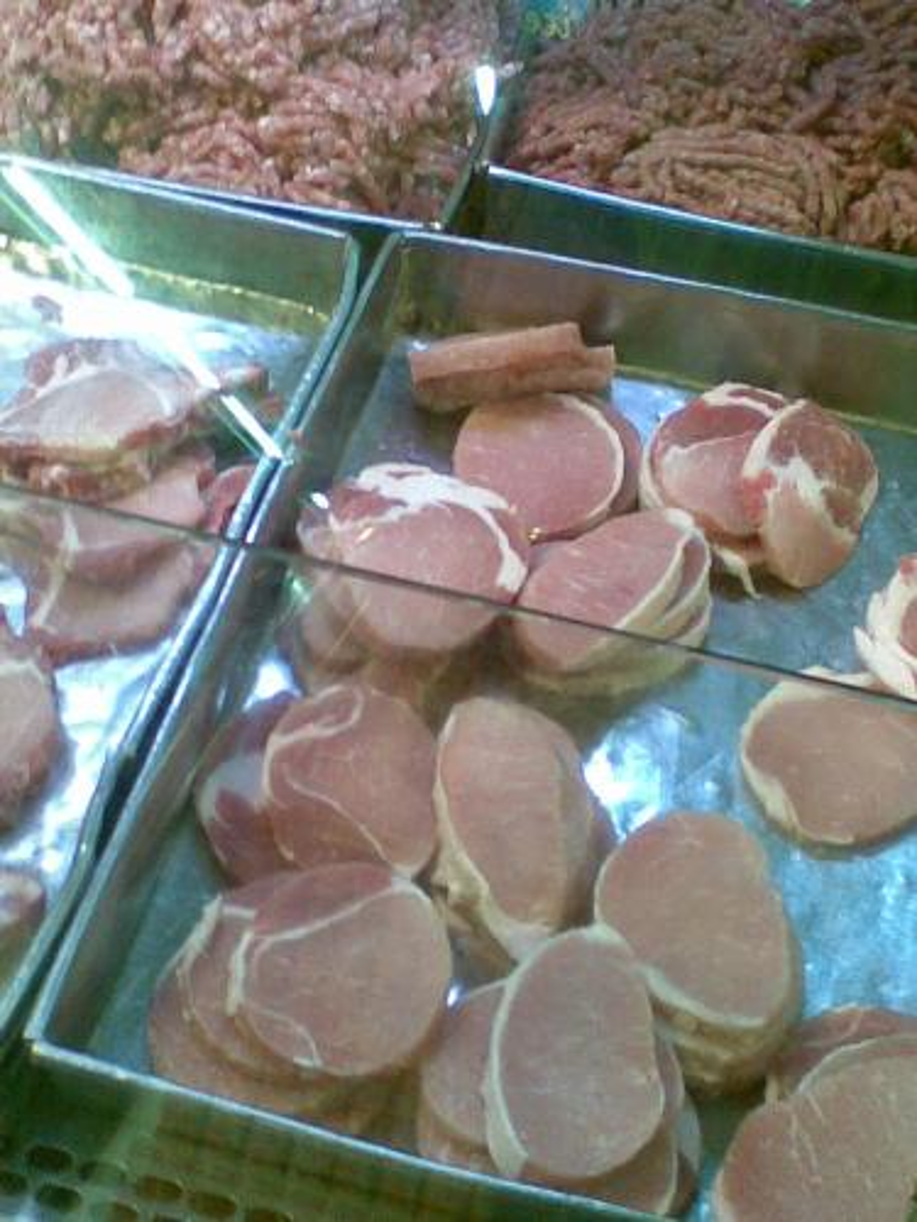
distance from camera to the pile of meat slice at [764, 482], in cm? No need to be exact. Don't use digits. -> one hundred twenty-three centimetres
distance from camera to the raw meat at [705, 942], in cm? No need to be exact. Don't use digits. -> ninety-seven centimetres
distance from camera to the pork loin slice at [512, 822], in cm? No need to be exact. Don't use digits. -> ninety-nine centimetres
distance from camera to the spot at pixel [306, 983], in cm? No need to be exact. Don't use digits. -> ninety-five centimetres
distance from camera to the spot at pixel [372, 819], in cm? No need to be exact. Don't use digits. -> one hundred centimetres
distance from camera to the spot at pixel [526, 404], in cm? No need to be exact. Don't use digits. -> one hundred twenty-eight centimetres
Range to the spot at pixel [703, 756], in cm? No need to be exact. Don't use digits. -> one hundred four centimetres
